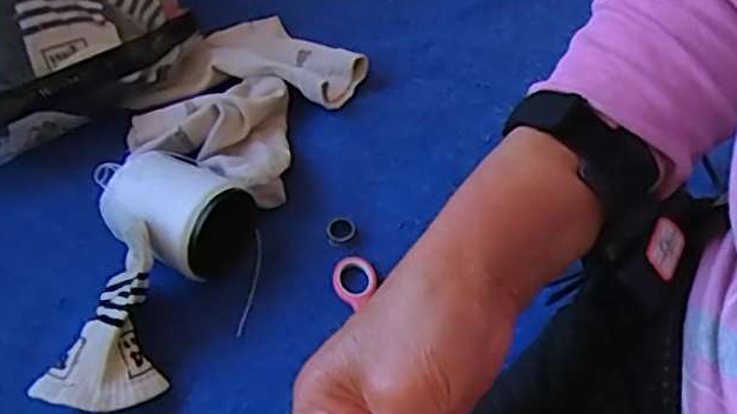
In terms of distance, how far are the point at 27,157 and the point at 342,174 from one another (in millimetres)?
255

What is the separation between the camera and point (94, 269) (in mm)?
527

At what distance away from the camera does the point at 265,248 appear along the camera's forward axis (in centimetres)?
53.6

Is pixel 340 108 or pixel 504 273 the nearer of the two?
pixel 504 273

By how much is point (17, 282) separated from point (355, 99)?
0.984 feet

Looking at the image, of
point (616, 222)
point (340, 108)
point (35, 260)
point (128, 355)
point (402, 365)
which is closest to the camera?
point (402, 365)

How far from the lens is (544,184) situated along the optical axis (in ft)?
0.99

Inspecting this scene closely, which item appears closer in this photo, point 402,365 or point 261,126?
point 402,365

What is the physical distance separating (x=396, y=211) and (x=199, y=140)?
166 mm

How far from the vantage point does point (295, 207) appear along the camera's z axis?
55.5 centimetres

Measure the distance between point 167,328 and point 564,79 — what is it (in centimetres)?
31.9

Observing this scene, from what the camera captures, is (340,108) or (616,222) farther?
(340,108)

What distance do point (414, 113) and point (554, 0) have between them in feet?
0.65

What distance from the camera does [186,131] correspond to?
563mm

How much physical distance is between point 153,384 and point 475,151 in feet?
0.98

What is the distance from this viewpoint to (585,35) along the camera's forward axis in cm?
33.8

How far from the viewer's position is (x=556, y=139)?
30.7 centimetres

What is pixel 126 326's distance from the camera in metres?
0.46

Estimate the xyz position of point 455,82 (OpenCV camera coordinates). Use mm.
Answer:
(76, -108, 622)

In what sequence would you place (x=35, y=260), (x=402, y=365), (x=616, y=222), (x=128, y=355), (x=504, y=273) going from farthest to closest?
(x=35, y=260), (x=128, y=355), (x=616, y=222), (x=504, y=273), (x=402, y=365)

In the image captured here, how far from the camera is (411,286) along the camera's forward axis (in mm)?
276

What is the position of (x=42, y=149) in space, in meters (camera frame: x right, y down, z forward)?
(-0.264, -0.046, 0.591)

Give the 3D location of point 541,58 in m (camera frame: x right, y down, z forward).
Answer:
(0.155, -0.133, 0.634)
